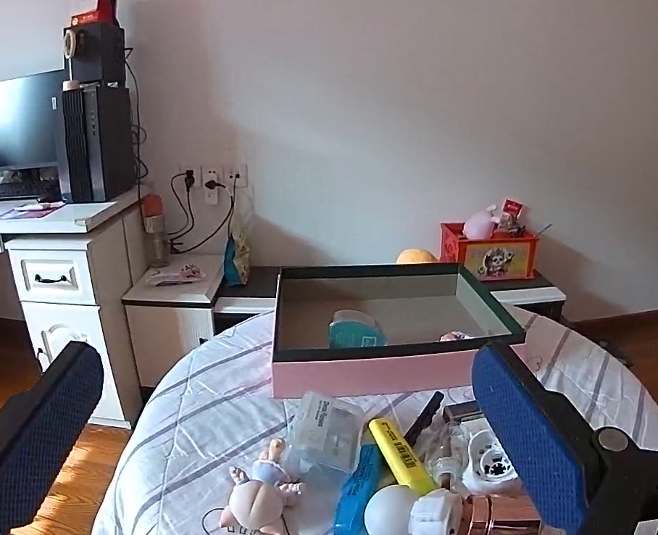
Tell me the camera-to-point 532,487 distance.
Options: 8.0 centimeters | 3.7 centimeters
8.0 centimeters
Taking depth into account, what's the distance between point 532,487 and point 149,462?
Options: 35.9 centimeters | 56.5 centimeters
35.9 centimeters
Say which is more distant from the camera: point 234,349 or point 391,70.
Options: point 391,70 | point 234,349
point 391,70
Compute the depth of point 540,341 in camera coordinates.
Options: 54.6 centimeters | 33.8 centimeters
54.6 centimeters
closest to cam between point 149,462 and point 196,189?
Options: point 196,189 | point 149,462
point 149,462
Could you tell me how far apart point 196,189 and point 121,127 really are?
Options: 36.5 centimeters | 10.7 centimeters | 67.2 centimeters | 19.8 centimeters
36.5 centimeters
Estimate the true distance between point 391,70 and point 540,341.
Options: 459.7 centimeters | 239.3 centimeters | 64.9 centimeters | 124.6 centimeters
124.6 centimeters
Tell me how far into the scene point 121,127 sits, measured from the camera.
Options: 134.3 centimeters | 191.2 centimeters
134.3 centimeters
